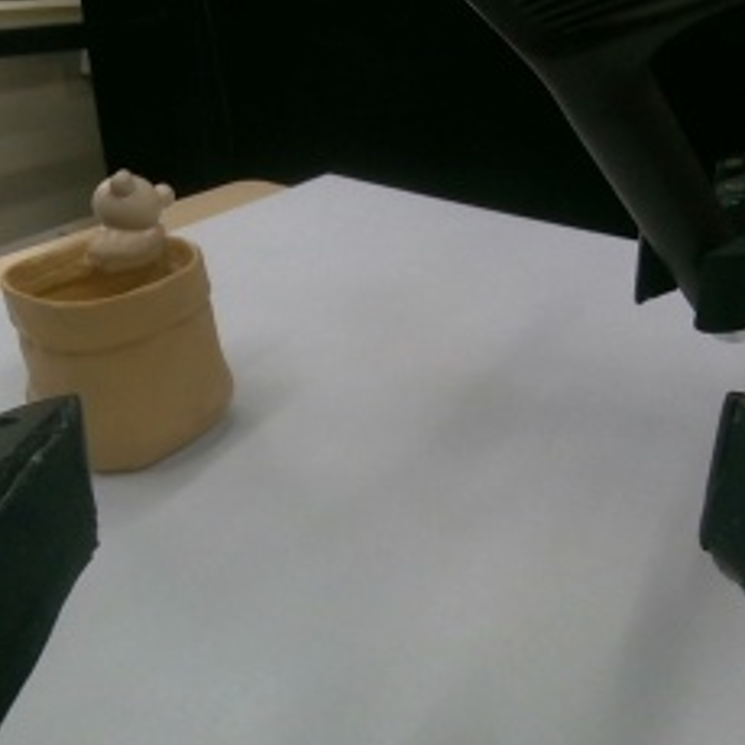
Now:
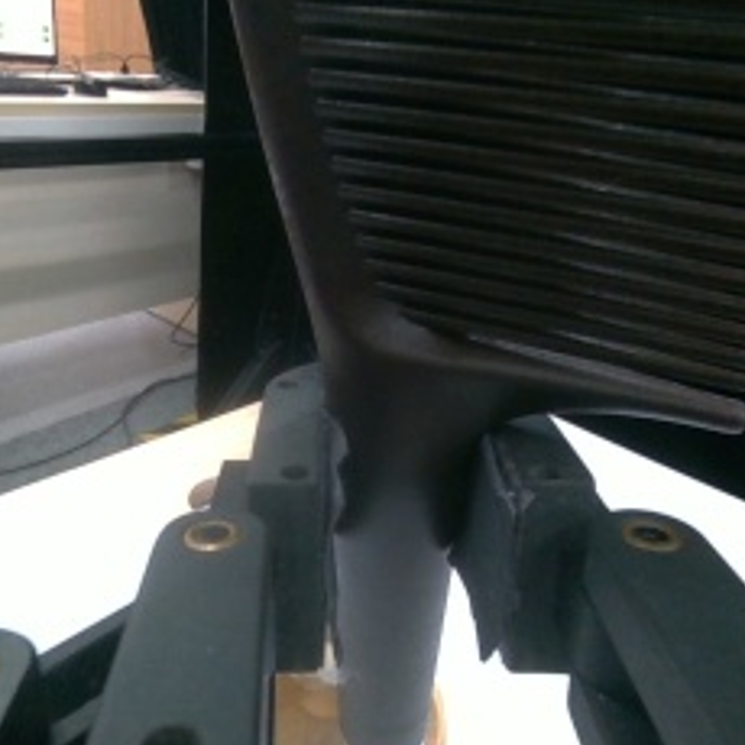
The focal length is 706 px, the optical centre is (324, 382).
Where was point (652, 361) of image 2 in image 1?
moved
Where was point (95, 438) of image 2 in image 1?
hidden
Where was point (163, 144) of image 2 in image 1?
[46, 33]
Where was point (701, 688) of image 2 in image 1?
on the gripper
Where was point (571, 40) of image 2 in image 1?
moved
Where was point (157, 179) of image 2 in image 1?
[48, 90]
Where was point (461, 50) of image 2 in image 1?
moved
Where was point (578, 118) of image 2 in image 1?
moved
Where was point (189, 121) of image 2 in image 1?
[68, 18]
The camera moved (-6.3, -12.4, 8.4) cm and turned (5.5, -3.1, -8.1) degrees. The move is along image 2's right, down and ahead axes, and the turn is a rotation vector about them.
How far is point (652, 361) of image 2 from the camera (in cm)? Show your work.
Match in image 1: it moved, so can't triangulate
Depth by eye ≈ 7.8 cm
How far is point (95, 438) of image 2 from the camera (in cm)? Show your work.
Match in image 1: hidden, so can't triangulate
Depth by eye ≈ 167.9 cm
